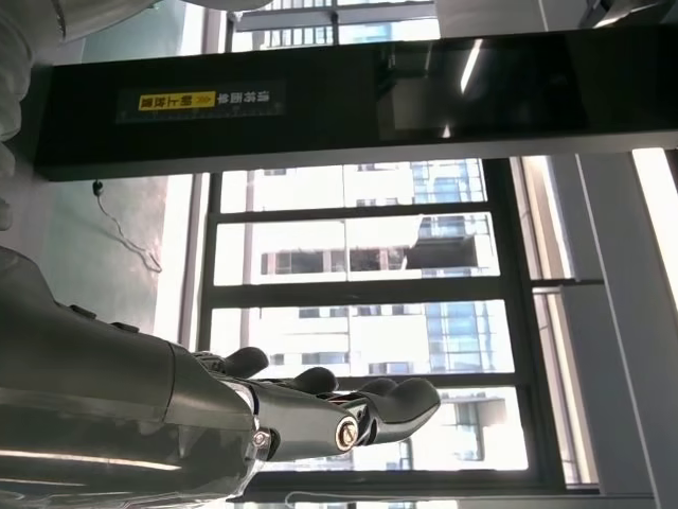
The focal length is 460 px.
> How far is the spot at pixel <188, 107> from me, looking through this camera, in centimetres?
51.0 cm.
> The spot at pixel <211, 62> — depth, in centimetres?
I'd estimate 52.6 cm.
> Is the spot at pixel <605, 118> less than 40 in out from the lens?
Yes.
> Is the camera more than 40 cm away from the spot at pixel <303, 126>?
Yes.
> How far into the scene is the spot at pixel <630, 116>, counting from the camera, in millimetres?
499 mm, roughly.
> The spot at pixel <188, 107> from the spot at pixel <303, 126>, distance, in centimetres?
approx 13.5 cm
